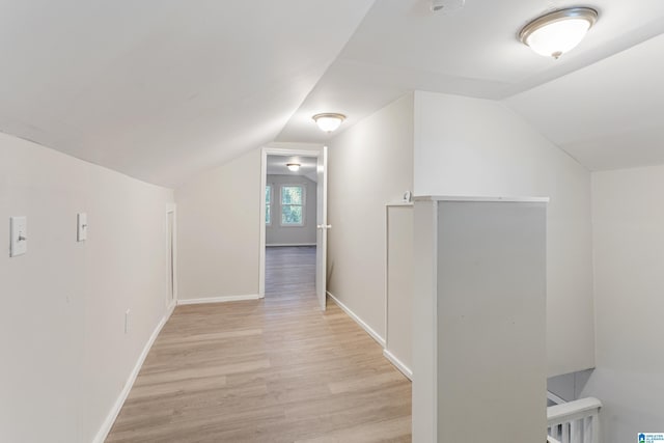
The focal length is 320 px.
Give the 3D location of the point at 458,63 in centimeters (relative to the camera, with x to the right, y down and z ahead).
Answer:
(78, -97, 195)

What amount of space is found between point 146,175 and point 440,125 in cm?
224

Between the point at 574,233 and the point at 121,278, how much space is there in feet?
12.0

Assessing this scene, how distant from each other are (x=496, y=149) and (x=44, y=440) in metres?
3.11

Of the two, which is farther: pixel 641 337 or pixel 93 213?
pixel 641 337

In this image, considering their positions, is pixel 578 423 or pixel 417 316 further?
pixel 578 423

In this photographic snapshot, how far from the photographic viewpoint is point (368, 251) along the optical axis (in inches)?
125

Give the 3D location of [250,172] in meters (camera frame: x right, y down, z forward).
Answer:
(-1.06, -0.64, 4.13)

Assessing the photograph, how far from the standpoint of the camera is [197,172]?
144 inches

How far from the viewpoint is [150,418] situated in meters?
1.82

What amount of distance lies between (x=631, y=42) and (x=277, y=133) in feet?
9.64

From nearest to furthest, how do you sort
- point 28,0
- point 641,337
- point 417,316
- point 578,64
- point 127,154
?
1. point 28,0
2. point 417,316
3. point 127,154
4. point 578,64
5. point 641,337

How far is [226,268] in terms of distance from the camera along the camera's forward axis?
4.08 m

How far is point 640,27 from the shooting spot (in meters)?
1.58

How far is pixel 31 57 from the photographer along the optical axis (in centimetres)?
64

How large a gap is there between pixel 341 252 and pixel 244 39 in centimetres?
308

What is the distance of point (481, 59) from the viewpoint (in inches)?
74.9

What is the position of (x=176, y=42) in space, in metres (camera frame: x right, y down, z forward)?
(-0.43, -0.50, 0.88)

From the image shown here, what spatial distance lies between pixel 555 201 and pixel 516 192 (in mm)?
486

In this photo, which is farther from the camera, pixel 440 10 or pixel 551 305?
pixel 551 305

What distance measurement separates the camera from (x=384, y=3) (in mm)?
1371

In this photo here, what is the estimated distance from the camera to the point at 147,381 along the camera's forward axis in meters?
2.19

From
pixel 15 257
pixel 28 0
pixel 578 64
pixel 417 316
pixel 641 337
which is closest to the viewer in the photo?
pixel 28 0
